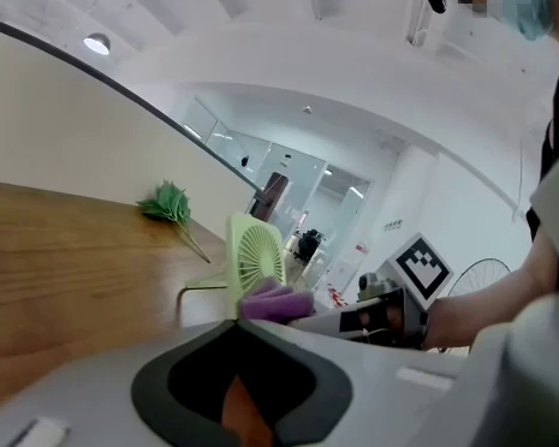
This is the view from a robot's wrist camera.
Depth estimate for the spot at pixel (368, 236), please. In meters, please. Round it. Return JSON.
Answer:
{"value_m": 2.8}
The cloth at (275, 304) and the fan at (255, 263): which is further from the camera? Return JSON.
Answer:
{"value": "fan"}
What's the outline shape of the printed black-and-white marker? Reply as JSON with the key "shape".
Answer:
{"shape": "square"}
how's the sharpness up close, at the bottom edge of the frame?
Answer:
The nearest things along the bottom edge look soft and a bit blurry.
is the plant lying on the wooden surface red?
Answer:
No, it's green.
